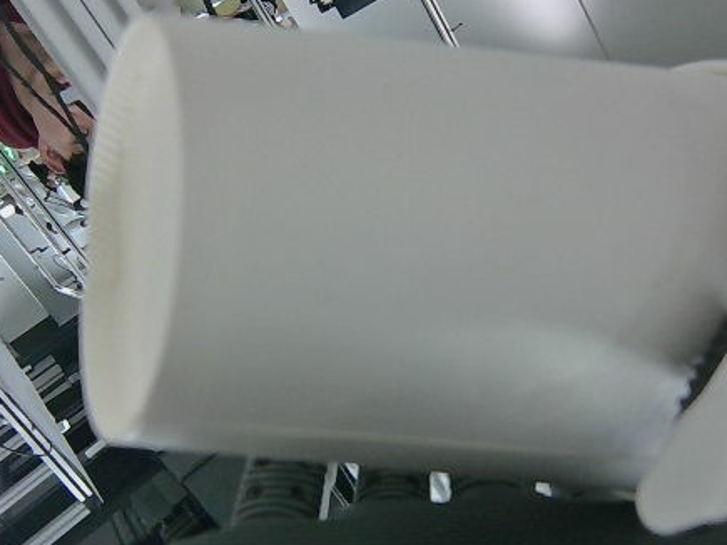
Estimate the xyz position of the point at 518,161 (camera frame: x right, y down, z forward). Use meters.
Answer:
(0.022, -0.016, 0.110)

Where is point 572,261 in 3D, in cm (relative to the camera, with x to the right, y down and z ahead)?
(3.0, -0.2, 11.0)

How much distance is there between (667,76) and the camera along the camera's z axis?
0.12 metres

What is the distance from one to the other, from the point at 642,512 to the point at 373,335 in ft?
0.14

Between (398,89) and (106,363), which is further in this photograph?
(106,363)

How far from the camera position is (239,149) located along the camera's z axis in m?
0.11

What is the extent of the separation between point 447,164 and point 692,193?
37 mm

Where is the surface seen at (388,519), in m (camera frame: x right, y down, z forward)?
(0.004, 0.035, 0.110)

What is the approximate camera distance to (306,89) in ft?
0.37

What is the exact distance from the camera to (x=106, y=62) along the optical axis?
501 mm

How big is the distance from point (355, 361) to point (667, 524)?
0.05 metres

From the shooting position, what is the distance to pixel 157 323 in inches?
4.64

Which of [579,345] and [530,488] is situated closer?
[579,345]

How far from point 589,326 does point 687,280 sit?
0.02m

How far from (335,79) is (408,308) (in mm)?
35

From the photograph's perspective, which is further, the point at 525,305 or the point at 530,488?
the point at 530,488

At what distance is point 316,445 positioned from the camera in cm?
13.2

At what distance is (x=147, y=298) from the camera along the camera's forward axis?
0.12 m

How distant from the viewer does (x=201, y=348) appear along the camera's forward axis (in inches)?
4.58

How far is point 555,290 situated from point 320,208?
3.6 cm

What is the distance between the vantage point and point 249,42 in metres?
0.12
